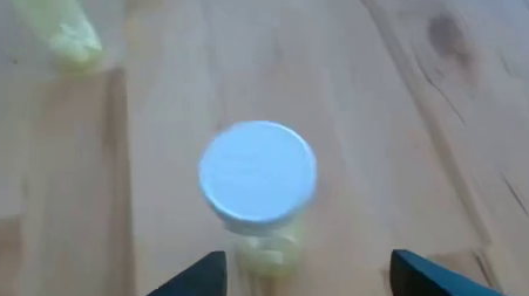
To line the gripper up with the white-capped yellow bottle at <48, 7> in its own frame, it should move 10.8 cm left and 7.6 cm up.
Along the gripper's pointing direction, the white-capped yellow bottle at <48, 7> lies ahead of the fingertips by 8.2 cm.
